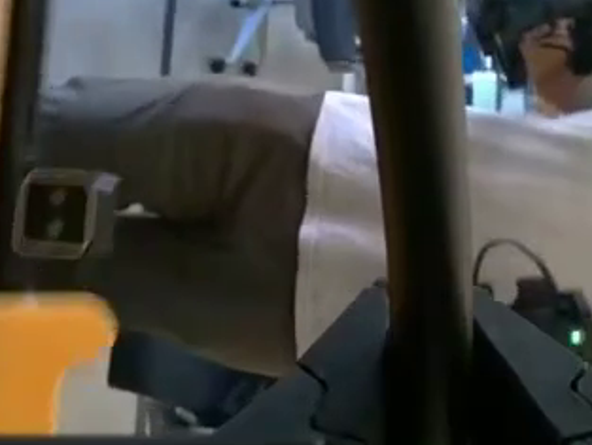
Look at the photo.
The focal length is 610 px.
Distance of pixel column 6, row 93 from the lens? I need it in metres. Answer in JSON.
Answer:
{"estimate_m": 0.367}
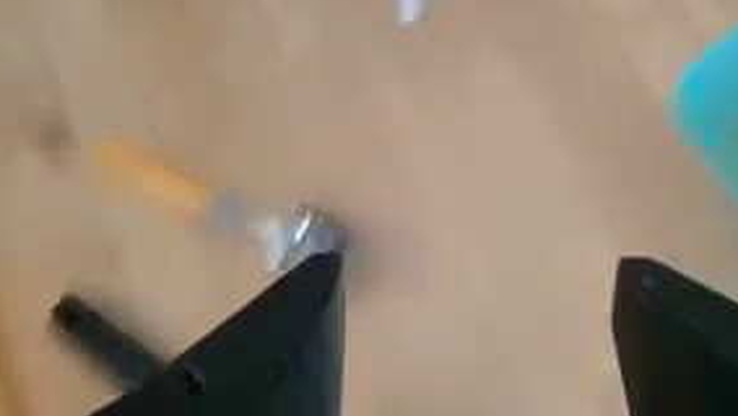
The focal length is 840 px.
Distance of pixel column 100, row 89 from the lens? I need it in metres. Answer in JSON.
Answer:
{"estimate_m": 0.506}
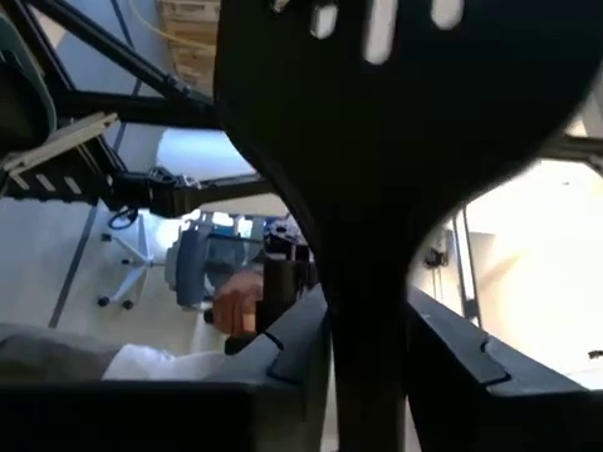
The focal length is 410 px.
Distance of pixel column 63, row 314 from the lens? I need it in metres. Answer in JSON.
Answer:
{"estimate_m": 2.168}
